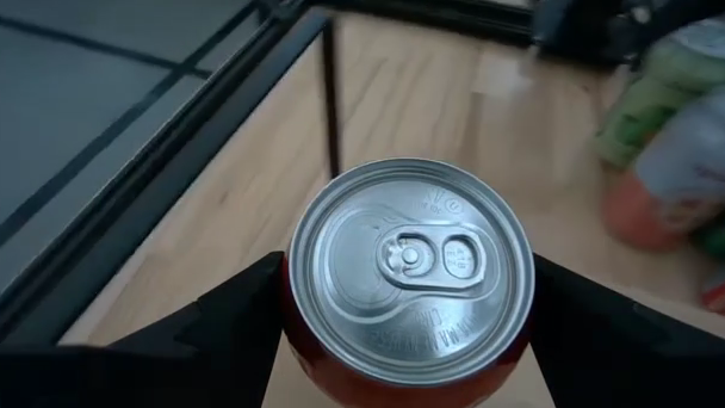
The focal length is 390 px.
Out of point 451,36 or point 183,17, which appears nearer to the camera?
point 451,36

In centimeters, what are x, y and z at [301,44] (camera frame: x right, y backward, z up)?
(-2.6, -16.5, 6.8)

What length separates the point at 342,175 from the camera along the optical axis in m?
0.101

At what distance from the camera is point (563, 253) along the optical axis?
31.2 centimetres

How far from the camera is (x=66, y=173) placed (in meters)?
1.451

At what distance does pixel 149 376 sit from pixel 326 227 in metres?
0.052

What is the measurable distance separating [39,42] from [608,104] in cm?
252.9

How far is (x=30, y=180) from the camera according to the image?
4.672 feet

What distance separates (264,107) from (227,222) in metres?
0.148

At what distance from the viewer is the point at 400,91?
1.426ft

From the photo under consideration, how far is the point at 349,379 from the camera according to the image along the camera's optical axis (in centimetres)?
8.0

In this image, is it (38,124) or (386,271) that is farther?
(38,124)

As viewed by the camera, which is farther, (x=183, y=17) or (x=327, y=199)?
(x=183, y=17)

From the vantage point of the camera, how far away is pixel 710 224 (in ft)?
1.003

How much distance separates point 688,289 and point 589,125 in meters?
0.191

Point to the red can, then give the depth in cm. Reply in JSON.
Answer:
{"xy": [408, 274], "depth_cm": 8.7}

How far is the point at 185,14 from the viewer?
7.048 ft

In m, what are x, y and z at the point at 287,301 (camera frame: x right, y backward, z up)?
(-0.017, -0.089, -0.022)
